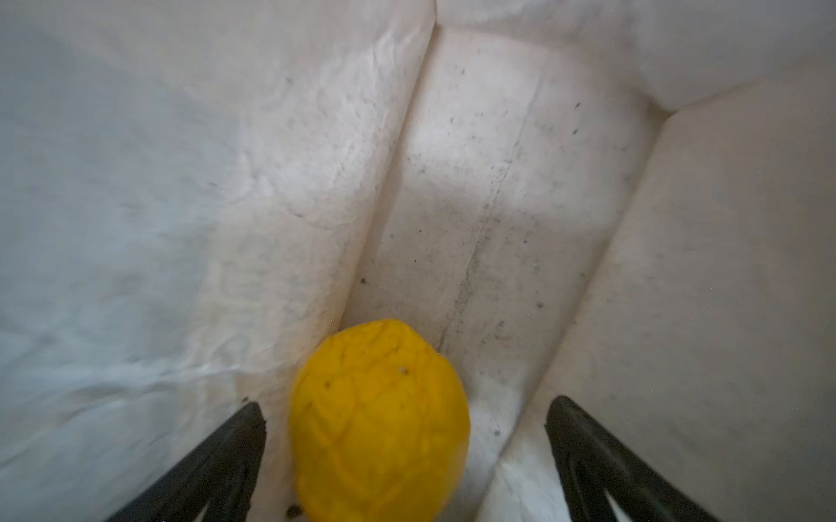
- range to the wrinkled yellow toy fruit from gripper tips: 1.0 cm.
